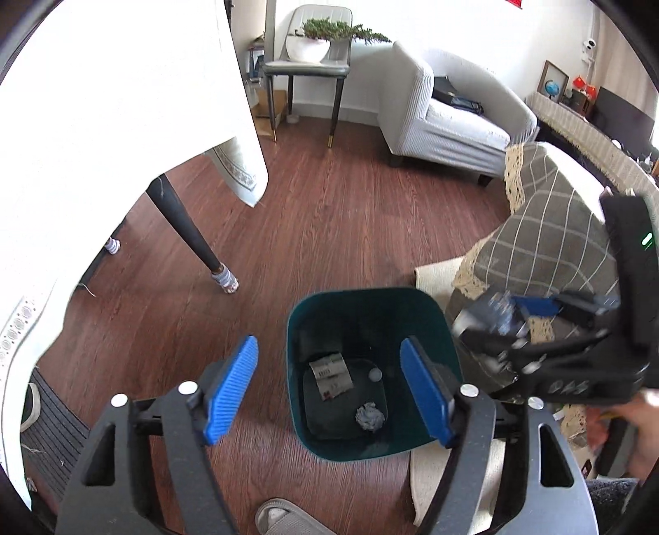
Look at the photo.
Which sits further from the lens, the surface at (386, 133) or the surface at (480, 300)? The surface at (386, 133).
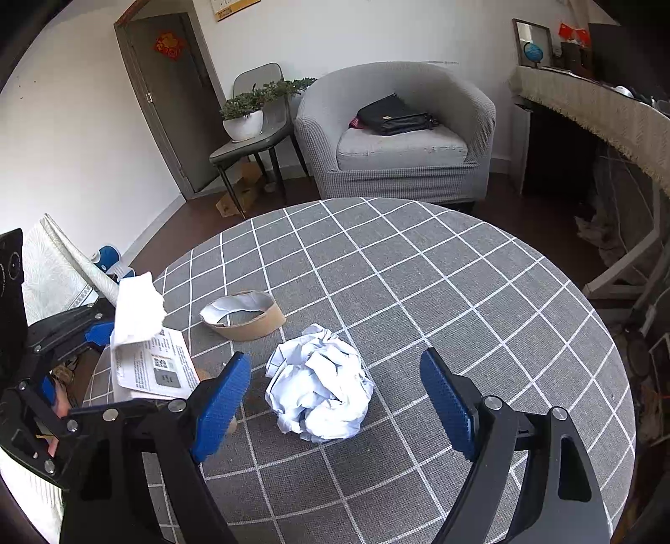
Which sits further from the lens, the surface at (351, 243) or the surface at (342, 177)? The surface at (342, 177).
